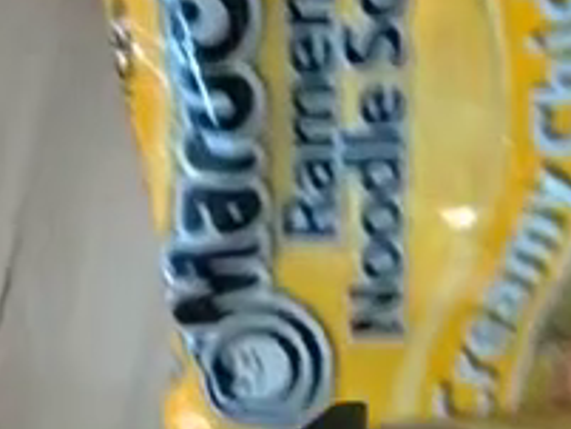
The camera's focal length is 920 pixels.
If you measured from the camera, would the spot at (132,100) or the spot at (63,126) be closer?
The spot at (132,100), I think.
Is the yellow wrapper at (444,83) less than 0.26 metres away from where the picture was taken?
yes
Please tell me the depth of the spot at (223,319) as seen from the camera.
Around 0.138 metres.
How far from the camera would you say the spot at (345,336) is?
It's roughly 0.139 metres from the lens.
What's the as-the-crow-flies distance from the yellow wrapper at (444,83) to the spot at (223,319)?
Roughly 0.047 metres.
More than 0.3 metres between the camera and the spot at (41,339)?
no
